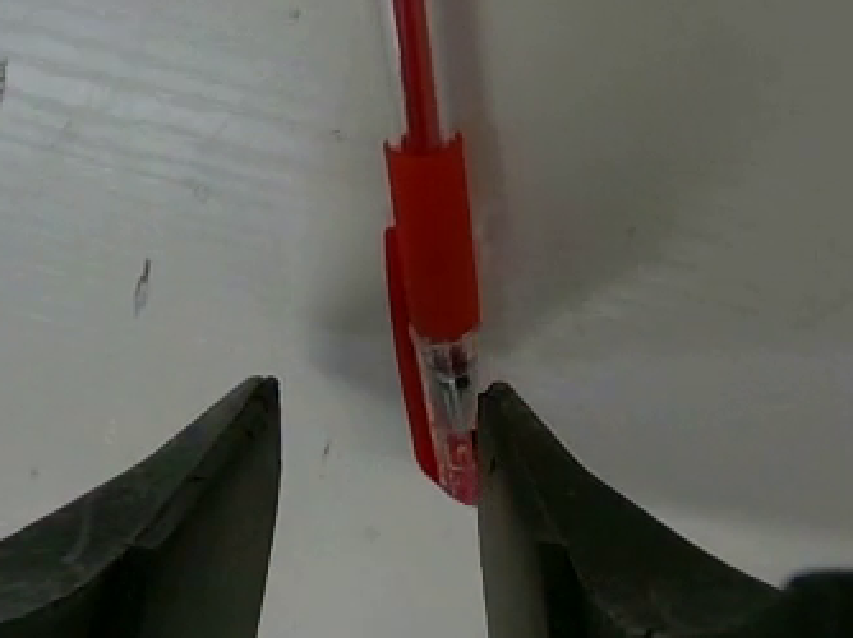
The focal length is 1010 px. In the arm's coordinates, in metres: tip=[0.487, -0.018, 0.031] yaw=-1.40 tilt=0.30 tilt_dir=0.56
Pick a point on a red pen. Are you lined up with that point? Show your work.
Red pen: pixel (432, 292)
Spot straight below the gripper: (385, 356)
Offset right in the picture ≈ 0.008 m
Offset up in the picture ≈ 0.019 m
Picture right, in the arm's axes = (cos(yaw), sin(yaw)) = (cos(-1.40), sin(-1.40)) = (0.170, -0.985)
Picture up, in the arm's axes = (-sin(yaw), cos(yaw)) = (0.985, 0.170)
Move = offset right × picture right + offset up × picture up = 0.008 × (0.170, -0.985) + 0.019 × (0.985, 0.170) = (0.020, -0.005) m
Target = tip + move = (0.487, -0.018) + (0.020, -0.005) = (0.507, -0.023) m
Distance to move = √(0.020² + (-0.005)²) = 0.021 m
Lined up (within 0.02 m)? 0.021 ≥ 0.02, so no
